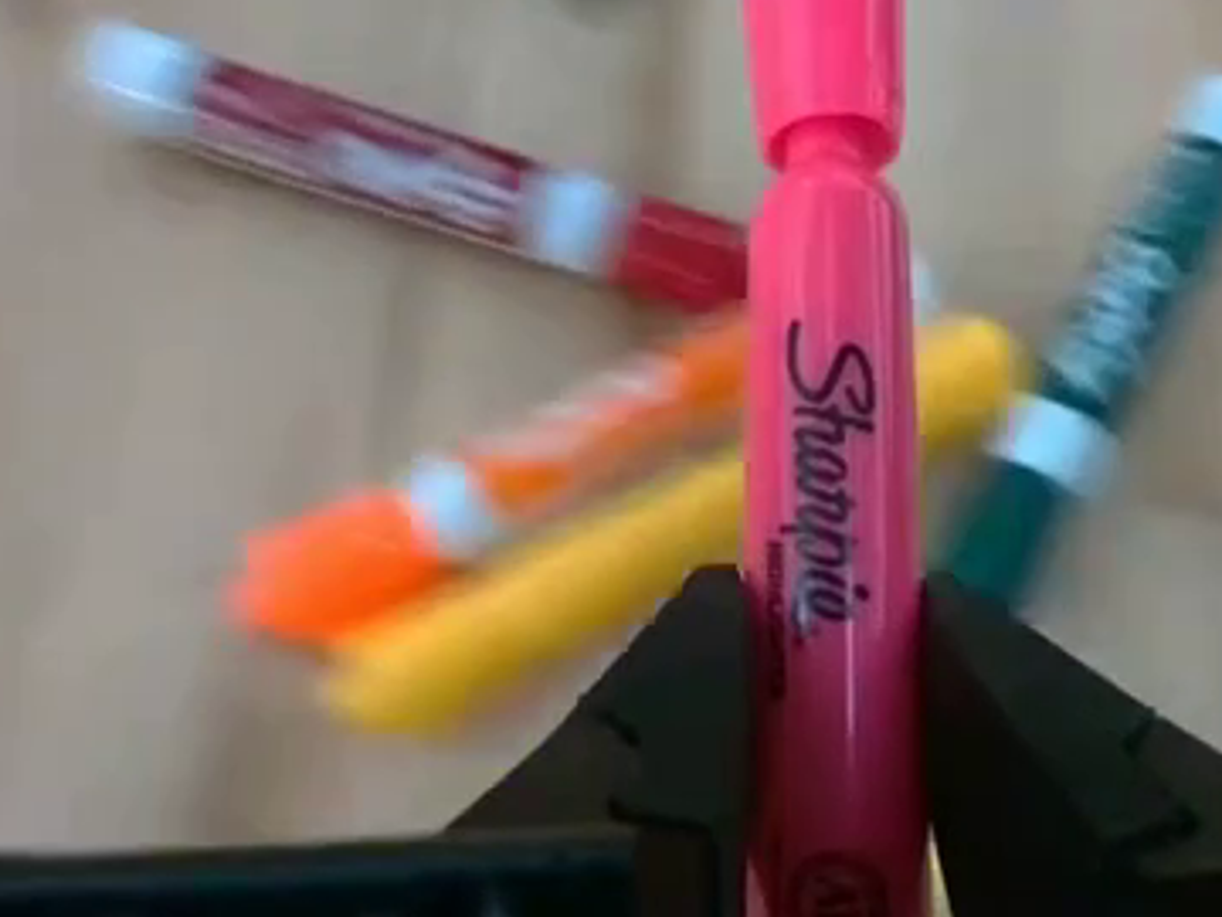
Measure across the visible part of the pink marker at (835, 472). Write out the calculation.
Physical span ≈ 1.5 cm
Edges: (748, 472), (914, 472)
Apparent span = 914 − 748 = 166 px
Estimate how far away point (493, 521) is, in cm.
16.8
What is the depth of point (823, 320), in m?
0.10
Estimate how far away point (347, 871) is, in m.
0.04
